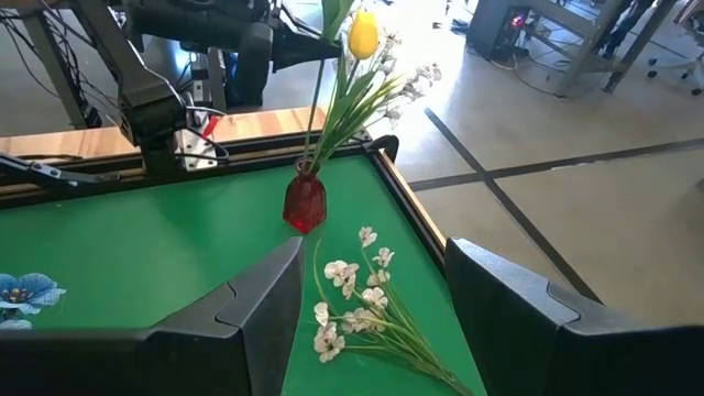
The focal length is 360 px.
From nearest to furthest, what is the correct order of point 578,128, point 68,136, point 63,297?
point 63,297, point 68,136, point 578,128

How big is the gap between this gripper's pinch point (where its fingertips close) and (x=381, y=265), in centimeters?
41.7

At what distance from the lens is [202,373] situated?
0.147 feet

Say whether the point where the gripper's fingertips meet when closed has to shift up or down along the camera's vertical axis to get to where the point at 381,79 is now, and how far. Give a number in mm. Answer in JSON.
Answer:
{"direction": "up", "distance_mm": 149}

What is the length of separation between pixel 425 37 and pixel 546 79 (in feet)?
3.938

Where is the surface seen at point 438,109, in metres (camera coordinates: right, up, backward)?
(0.636, 0.614, -2.570)

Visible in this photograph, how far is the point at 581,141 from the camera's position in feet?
8.056

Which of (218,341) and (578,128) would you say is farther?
(578,128)

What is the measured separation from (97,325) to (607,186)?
251.9 centimetres

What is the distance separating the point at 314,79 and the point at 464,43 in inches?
72.46

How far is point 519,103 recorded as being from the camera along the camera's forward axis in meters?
2.754

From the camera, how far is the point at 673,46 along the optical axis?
356.2cm

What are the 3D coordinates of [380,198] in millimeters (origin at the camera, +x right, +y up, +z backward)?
(52, -7, -627)

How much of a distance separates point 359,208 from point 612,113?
10.098ft

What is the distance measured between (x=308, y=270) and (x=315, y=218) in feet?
0.272

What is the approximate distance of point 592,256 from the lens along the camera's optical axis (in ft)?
5.601

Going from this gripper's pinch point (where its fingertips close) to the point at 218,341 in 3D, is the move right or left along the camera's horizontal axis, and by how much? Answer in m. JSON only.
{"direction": "left", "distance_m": 0.029}

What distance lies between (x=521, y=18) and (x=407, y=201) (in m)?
3.389

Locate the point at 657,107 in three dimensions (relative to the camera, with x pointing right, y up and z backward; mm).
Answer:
(2571, 730, -2951)

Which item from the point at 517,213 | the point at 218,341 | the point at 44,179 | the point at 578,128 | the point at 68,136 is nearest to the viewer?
the point at 218,341

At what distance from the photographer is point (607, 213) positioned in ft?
6.372

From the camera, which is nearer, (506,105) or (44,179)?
(44,179)

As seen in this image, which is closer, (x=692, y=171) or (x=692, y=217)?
(x=692, y=217)

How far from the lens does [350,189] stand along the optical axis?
63.6 cm

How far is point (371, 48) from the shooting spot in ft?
1.215

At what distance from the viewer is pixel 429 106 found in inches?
101.73

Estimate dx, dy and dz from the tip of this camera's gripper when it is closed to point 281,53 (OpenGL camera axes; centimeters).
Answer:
(-8.4, 17.0, -27.2)
